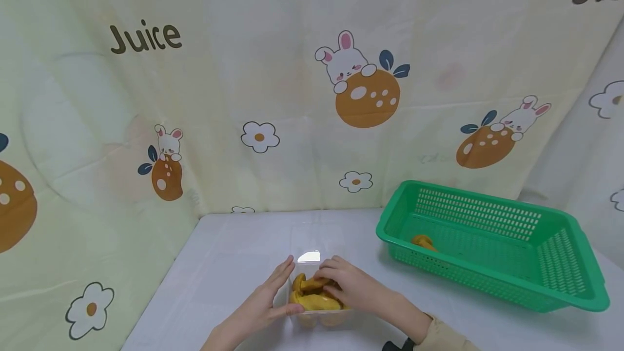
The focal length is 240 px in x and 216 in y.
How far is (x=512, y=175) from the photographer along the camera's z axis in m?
0.64

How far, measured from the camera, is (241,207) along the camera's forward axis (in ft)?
2.50

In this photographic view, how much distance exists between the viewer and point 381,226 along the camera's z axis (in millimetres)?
529

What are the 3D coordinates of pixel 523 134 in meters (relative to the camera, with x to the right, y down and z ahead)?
(0.523, -0.107, 0.566)

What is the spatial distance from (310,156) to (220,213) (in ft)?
1.27

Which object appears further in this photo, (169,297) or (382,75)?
(169,297)

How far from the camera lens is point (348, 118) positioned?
1.730 ft

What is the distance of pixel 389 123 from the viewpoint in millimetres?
534

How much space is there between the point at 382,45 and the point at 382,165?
0.992ft

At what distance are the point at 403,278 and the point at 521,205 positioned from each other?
335mm

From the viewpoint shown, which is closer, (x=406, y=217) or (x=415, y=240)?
(x=415, y=240)

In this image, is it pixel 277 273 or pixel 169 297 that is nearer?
pixel 277 273

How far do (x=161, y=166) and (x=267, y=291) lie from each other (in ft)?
1.33

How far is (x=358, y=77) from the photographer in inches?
18.45

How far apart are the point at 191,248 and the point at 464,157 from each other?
2.499 ft

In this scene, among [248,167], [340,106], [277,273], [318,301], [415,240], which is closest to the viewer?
[318,301]

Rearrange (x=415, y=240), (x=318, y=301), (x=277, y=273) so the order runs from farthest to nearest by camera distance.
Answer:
(x=415, y=240) > (x=277, y=273) > (x=318, y=301)

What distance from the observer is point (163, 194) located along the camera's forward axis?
0.58 meters

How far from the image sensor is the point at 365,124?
0.54 m

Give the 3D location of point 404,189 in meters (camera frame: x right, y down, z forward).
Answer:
(0.271, 0.041, 0.635)

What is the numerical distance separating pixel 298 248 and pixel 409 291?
0.890 ft

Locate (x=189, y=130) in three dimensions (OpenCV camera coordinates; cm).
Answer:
(-27.9, -12.6, 59.7)

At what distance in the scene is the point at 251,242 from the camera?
2.148ft
